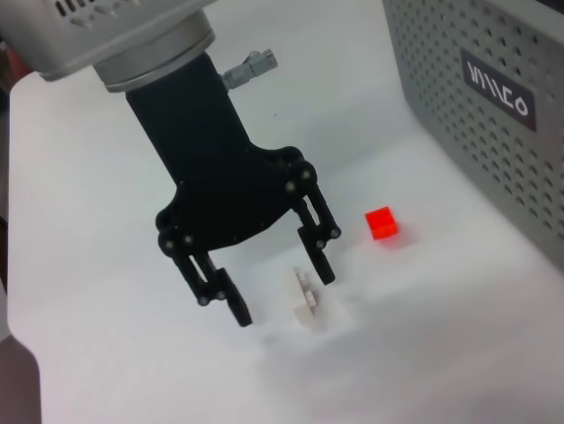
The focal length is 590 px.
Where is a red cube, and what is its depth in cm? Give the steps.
Position in the image: (379, 223)
Opposite edges: (377, 210), (388, 238)
Apparent size = sqrt((388 - 377)^2 + (238 - 210)^2) = 30 px
True size: about 1.9 cm
Depth = focal length * true size / apparent size = 590 * 1.9 / 30 = 37.4 cm
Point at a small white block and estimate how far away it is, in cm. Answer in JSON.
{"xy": [307, 299], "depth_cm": 35.3}
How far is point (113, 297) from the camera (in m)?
0.42
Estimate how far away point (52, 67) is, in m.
0.22
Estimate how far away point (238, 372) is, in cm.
34.8
